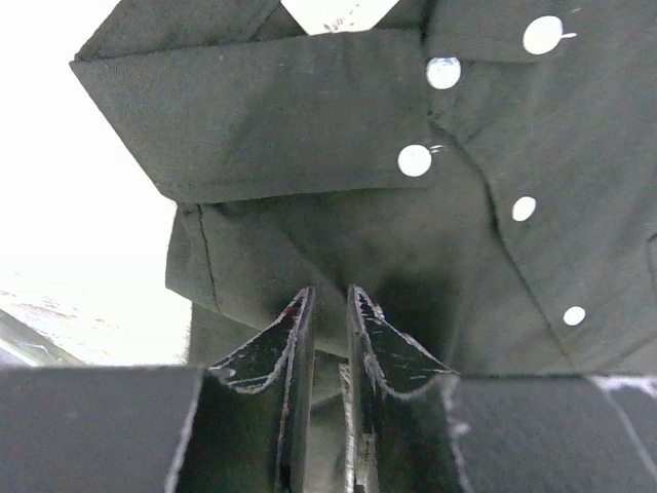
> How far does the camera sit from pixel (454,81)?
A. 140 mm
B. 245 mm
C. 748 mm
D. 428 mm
A. 140 mm
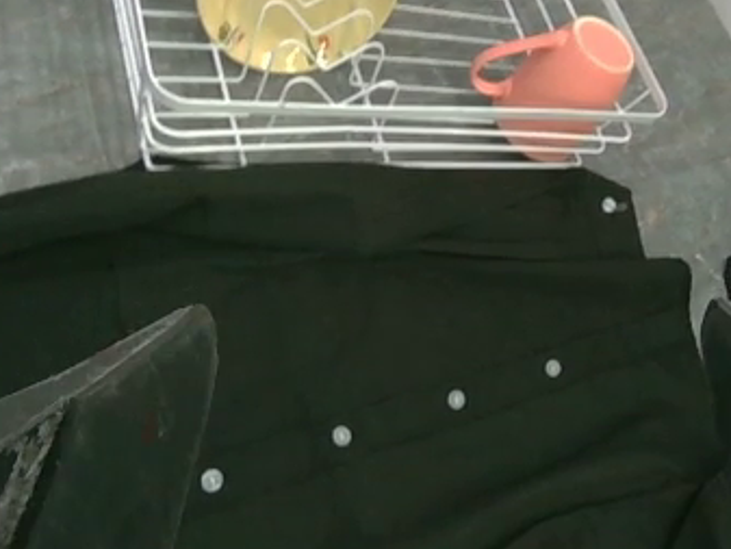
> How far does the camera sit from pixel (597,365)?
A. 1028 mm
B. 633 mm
B. 633 mm
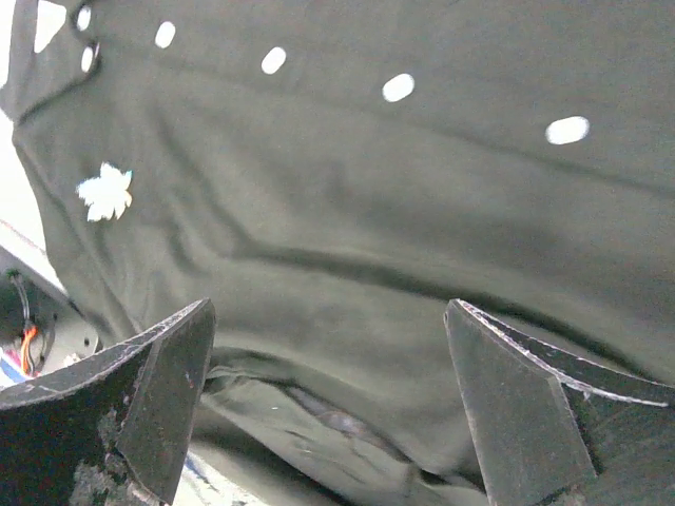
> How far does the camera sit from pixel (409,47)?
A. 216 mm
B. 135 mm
A. 216 mm
